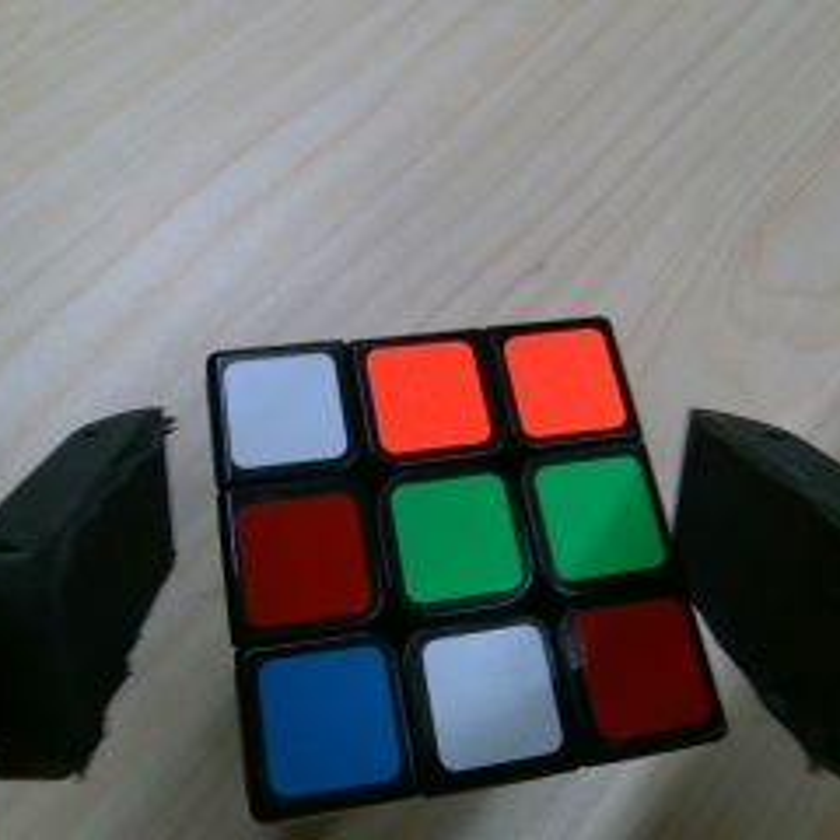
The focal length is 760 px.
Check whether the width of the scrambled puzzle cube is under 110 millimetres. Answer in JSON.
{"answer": true}

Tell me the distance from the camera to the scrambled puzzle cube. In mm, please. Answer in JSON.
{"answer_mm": 93}

